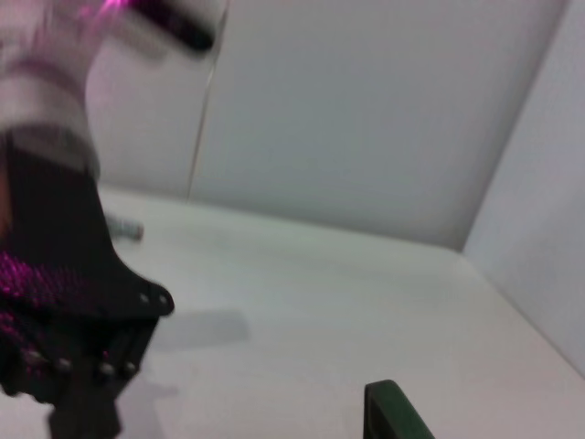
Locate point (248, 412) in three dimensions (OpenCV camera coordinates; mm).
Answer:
(-36, 137, 399)

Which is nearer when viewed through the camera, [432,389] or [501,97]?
[432,389]

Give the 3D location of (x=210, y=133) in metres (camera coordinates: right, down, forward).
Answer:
(-0.114, -0.113, 0.719)

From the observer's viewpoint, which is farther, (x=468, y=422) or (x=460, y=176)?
(x=460, y=176)

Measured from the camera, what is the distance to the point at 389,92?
0.746m

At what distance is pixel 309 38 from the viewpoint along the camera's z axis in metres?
0.691

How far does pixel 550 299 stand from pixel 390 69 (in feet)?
1.153

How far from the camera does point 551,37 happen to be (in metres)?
0.755

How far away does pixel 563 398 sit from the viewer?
53.6 centimetres

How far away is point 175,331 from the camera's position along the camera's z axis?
465 millimetres

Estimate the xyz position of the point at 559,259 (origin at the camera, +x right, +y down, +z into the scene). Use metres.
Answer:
(0.313, 0.046, 0.669)

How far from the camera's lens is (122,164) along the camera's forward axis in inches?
28.05

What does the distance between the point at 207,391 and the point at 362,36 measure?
1.600 ft

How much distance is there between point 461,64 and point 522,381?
0.420m

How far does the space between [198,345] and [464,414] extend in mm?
229

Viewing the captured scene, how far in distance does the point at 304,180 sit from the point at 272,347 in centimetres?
34.7

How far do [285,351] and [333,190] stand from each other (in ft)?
1.187

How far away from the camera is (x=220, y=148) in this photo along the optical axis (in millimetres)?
731

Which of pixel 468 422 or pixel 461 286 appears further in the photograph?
pixel 461 286

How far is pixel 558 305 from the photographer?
0.659m

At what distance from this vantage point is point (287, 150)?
29.65 inches
